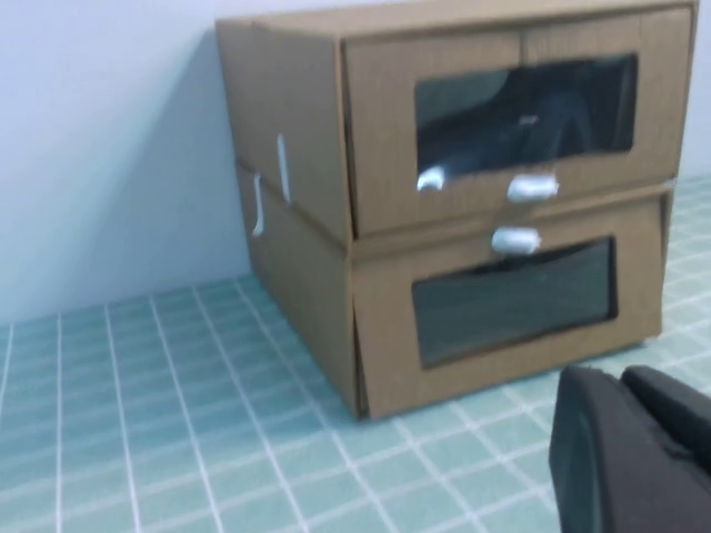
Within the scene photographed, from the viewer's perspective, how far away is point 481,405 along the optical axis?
0.468m

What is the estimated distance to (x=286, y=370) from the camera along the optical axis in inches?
20.72

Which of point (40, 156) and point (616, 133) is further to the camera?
point (40, 156)

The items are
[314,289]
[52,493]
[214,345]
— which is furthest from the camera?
[214,345]

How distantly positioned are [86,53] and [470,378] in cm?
41.4

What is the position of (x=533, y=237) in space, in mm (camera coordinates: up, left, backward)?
(25, -123, -447)

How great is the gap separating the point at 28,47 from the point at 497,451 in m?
0.482

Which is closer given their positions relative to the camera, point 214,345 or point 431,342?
point 431,342

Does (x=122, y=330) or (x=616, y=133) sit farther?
(x=122, y=330)

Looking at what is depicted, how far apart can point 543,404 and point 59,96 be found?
46.4 cm

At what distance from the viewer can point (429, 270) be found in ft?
1.429

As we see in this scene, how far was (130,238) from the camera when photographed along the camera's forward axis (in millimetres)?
642

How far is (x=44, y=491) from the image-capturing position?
41.9 cm

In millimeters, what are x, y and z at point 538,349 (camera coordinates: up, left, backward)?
(-54, -137, -490)

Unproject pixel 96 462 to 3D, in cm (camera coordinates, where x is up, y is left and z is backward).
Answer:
(-12.2, 16.4, -44.0)

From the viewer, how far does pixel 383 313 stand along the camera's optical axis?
0.434 m

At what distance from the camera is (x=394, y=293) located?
432 mm

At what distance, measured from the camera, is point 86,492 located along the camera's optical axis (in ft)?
1.363

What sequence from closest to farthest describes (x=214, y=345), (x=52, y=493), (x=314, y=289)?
(x=52, y=493) < (x=314, y=289) < (x=214, y=345)

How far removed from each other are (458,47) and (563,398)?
31.9cm

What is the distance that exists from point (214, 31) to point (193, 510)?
1.345ft

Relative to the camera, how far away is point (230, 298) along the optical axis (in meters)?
0.649

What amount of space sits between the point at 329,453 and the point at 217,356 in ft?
0.522
